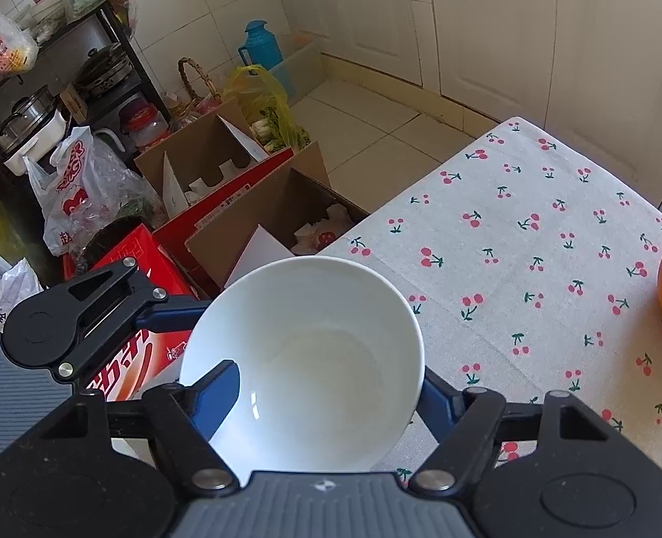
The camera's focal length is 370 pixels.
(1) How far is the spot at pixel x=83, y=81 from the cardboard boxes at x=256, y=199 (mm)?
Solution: I get 950 millimeters.
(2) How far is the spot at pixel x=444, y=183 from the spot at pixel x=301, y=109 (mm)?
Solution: I get 1280 millimeters.
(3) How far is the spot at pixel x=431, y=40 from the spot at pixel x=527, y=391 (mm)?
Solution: I get 1089 millimeters.
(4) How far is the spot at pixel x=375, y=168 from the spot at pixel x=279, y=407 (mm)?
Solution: I get 1038 millimeters.
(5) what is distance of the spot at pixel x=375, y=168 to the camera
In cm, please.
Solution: 112.1 centimeters from the camera.
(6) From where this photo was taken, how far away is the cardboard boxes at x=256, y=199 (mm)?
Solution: Estimated at 639 millimeters.
